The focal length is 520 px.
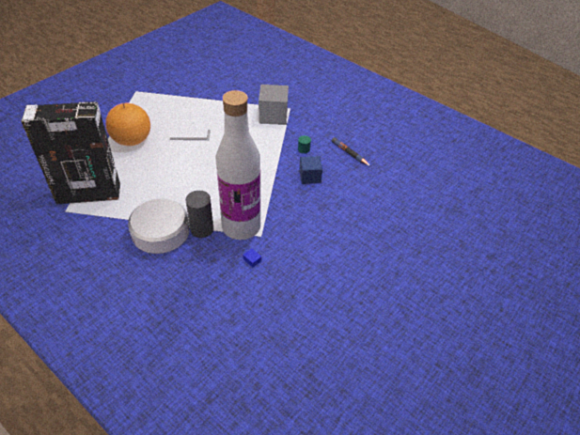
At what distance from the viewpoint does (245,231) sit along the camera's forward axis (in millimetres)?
766

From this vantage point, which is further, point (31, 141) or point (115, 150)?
point (115, 150)

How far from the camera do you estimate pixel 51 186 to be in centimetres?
78.3

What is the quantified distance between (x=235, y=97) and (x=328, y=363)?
0.346 m

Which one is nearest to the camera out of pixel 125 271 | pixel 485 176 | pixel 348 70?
pixel 125 271

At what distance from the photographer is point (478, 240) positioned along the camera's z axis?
0.795m

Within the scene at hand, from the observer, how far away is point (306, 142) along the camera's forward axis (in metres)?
0.901

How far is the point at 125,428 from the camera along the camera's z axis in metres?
0.587

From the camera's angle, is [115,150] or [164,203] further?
[115,150]

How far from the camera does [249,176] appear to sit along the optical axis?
68.8 centimetres

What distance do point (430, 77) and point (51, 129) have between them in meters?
2.325

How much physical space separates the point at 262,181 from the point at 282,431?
0.408m

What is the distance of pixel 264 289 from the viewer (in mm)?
719

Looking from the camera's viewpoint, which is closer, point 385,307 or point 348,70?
point 385,307

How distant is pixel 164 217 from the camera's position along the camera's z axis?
0.755 meters

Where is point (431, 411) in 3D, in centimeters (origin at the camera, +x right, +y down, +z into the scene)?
(16.6, 22.8, 61.2)

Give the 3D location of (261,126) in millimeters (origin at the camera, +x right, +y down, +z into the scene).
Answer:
(-52, -168, 963)

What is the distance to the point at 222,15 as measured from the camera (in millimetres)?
1245

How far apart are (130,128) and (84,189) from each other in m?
0.135

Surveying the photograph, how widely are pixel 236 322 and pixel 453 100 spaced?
219.5 centimetres

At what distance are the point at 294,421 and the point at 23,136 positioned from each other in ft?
2.253

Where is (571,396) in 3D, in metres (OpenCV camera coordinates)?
(0.340, 0.216, 0.632)

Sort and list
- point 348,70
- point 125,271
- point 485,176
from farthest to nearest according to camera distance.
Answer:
1. point 348,70
2. point 485,176
3. point 125,271
